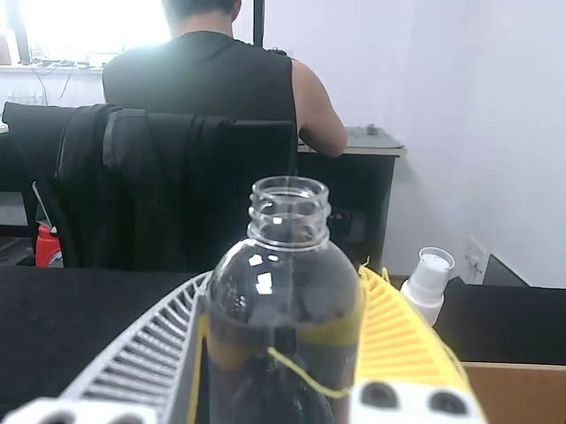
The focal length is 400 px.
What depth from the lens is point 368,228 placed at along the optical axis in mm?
1825

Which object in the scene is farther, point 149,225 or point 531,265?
point 531,265

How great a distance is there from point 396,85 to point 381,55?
0.144 metres

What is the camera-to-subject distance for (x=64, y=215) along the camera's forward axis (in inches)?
28.85

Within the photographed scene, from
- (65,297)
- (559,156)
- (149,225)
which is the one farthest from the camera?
(559,156)

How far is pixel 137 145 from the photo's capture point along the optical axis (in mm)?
616

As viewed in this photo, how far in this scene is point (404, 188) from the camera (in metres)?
1.822

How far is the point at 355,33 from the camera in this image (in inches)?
68.61

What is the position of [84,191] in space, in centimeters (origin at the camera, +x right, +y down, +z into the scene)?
(-31.5, -2.6, 67.4)

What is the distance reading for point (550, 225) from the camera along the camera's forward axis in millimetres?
1123

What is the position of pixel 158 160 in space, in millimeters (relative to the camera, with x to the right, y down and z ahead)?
(-177, -72, 623)

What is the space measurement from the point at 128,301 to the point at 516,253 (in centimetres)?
127.9

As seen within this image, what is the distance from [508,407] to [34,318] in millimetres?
410

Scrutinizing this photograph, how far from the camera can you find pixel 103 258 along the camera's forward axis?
2.353 ft

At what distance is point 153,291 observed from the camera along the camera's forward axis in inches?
17.49

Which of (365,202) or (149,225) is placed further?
(365,202)

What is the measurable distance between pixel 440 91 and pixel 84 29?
5.214ft

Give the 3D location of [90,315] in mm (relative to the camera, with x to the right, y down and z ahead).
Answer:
(-179, 107, 397)

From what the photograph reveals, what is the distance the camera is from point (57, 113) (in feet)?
2.218

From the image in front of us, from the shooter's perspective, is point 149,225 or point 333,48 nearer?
point 149,225

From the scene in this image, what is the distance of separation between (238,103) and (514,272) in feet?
3.611

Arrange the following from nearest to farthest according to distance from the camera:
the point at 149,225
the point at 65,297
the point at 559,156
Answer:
1. the point at 65,297
2. the point at 149,225
3. the point at 559,156

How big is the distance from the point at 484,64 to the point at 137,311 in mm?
1608
